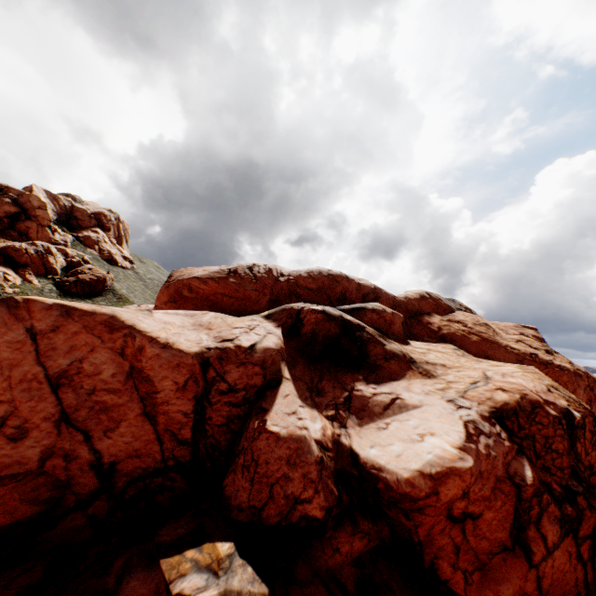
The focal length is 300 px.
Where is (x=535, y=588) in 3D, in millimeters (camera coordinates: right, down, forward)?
(9326, 11369, 11680)

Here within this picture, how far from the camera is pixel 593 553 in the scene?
523 inches

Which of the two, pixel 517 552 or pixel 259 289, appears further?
pixel 259 289

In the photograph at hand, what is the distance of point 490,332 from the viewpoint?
30.4 meters

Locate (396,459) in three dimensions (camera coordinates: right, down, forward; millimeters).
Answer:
(4188, 6887, 12703)

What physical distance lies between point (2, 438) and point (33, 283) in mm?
46467

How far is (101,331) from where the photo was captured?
16.1 meters

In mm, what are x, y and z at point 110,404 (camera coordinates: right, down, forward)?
(-9504, 5401, 15094)

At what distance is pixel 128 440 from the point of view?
15.0 meters

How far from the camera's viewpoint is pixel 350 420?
52.1 ft

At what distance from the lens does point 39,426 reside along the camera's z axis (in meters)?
13.9

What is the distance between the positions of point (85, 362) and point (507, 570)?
68.4 ft

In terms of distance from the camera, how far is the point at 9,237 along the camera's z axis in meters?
53.8

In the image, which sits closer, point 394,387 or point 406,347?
point 394,387

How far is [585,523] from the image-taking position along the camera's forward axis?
42.3 ft

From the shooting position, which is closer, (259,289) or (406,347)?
(406,347)

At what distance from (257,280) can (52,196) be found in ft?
228

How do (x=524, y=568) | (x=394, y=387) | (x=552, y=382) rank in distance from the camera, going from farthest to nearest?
(x=552, y=382), (x=394, y=387), (x=524, y=568)

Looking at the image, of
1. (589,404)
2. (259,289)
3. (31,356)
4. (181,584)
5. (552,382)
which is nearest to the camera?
(181,584)

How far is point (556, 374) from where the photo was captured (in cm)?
2670

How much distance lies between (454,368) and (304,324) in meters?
10.9

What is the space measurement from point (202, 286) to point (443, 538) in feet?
74.0

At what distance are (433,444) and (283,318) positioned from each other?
42.4 feet
